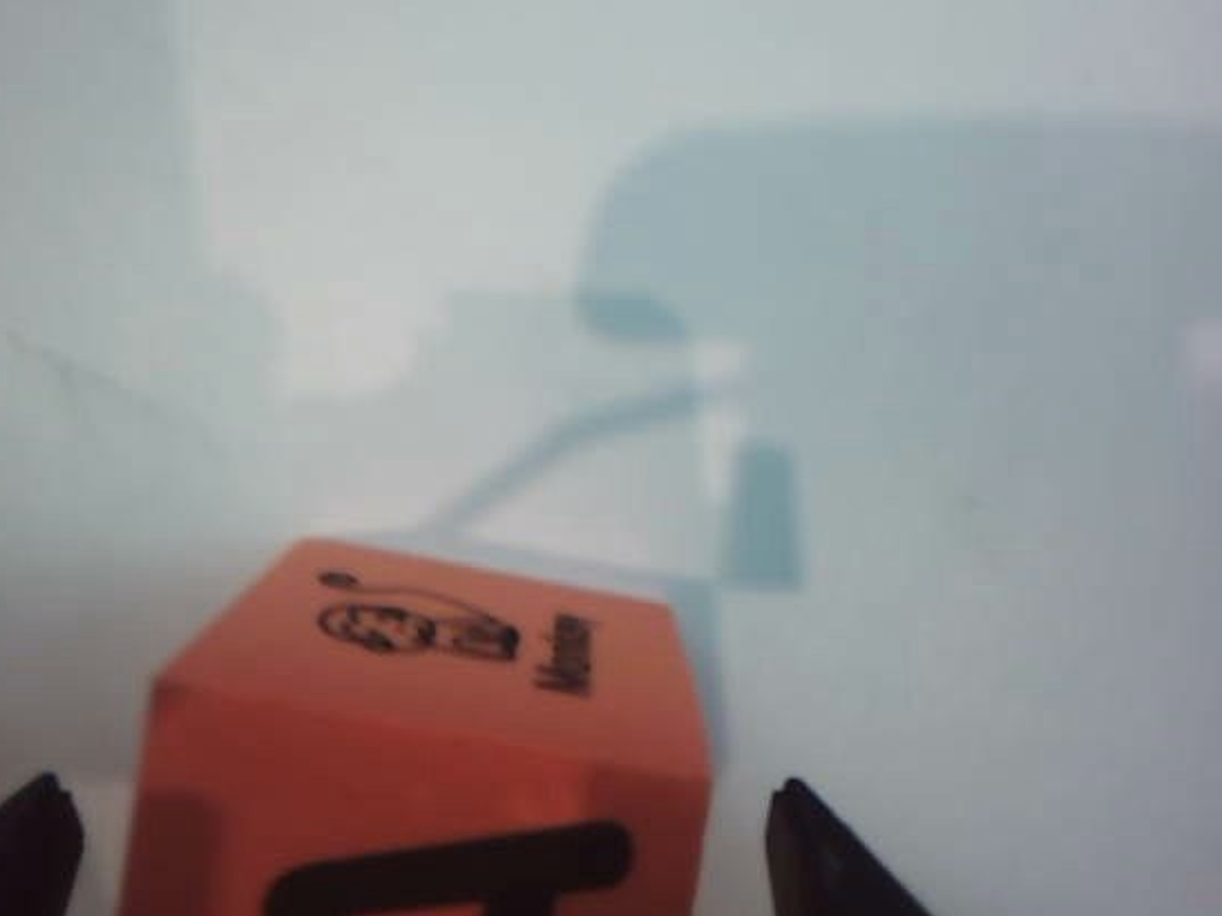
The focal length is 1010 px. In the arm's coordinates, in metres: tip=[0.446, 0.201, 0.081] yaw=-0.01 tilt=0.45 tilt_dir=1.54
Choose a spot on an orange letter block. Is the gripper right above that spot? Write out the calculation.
Orange letter block: at (430, 785)
Where the gripper would land: (425, 816)
Error right in the picture ≈ 0.002 m
Error up in the picture ≈ 0.009 m
Picture right, in the arm's axes = (cos(yaw), sin(yaw)) = (cos(-0.01), sin(-0.01)) = (1.000, -0.010)
Picture up, in the arm's axes = (-sin(yaw), cos(yaw)) = (0.010, 1.000)
Move = error right * picture right + error up * picture up = 0.002 * (1.000, -0.010) + 0.009 * (0.010, 1.000) = (0.002, 0.009) m
Target = tip + move = (0.446, 0.201) + (0.002, 0.009) = (0.448, 0.210) m
Distance to move = sqrt(0.002^2 + 0.009^2) = 0.009 m
Lined up (within 0.02 m)? 0.009 < 0.02, so yes
